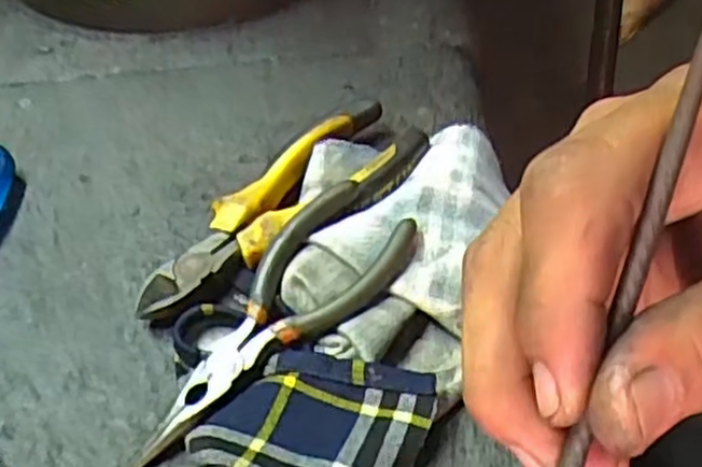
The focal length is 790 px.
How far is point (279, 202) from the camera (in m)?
0.354
